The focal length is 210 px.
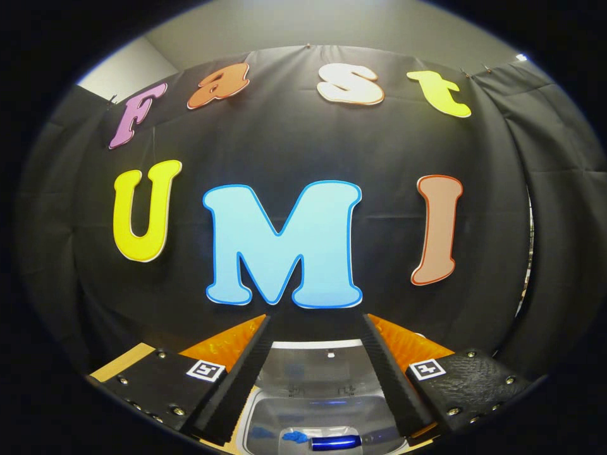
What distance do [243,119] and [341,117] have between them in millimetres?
236

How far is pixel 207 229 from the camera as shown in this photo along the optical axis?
1.358 feet

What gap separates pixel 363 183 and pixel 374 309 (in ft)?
1.049

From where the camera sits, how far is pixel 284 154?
0.405 metres

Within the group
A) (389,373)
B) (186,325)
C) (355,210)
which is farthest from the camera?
(186,325)

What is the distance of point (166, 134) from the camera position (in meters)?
0.430

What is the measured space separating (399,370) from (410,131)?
52.1 centimetres

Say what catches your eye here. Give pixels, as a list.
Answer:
- bin (263, 411)
- blue pop can (336, 442)
- raised lid (314, 370)

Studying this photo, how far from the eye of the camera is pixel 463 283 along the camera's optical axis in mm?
406

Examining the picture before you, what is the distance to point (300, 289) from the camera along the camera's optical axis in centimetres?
38.4

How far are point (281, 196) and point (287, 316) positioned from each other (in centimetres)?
29.2

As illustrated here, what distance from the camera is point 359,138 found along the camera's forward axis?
15.60 inches

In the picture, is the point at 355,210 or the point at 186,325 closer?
the point at 355,210

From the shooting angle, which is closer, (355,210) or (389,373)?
(389,373)

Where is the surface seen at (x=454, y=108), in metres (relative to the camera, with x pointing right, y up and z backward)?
(0.452, 0.427, -0.373)

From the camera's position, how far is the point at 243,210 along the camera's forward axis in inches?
15.75

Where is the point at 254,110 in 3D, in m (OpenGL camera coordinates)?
(-0.128, 0.335, -0.416)

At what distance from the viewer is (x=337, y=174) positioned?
1.297 feet
